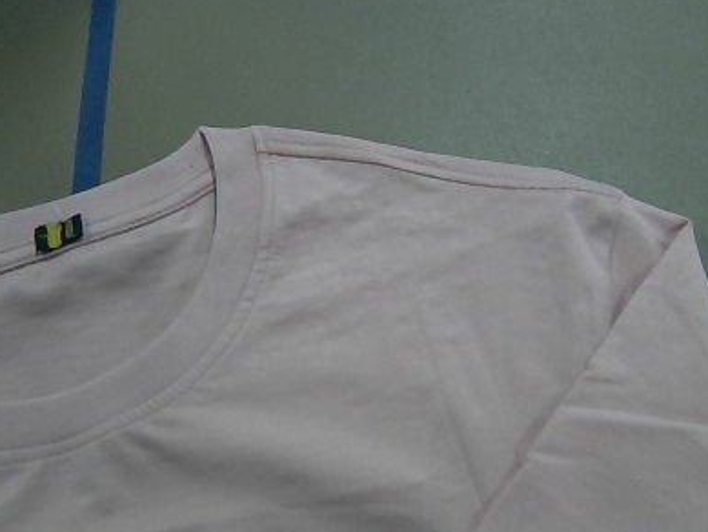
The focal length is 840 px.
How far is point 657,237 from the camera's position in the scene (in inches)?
11.50

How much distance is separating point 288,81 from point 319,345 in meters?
0.112

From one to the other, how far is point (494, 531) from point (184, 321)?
0.392 ft

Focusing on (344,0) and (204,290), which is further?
(344,0)

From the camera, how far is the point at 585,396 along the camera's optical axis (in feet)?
0.876

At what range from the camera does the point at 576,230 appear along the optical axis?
0.293 meters

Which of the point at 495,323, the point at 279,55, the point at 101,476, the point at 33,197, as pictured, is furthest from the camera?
the point at 279,55

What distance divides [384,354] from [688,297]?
103mm

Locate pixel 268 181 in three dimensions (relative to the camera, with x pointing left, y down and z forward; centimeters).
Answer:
(3.1, -3.1, 30.6)

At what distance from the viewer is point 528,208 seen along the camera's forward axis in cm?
29.8

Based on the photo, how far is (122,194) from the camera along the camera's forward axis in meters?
0.306

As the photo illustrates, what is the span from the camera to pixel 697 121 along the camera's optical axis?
1.041ft

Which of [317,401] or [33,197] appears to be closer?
[317,401]

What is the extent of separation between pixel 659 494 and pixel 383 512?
0.271 feet

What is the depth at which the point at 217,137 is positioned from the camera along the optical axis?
315mm

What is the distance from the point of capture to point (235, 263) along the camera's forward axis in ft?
0.956

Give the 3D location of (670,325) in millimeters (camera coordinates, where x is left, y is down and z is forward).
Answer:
(-104, 19, 278)

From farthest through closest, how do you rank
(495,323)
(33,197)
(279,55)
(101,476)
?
(279,55), (33,197), (495,323), (101,476)

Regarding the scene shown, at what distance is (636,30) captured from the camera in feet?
1.111

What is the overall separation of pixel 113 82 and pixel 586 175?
0.608ft

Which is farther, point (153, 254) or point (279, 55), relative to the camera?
point (279, 55)

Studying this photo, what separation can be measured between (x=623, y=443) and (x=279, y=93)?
17.8 cm

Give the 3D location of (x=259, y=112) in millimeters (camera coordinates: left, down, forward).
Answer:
(36, -59, 323)
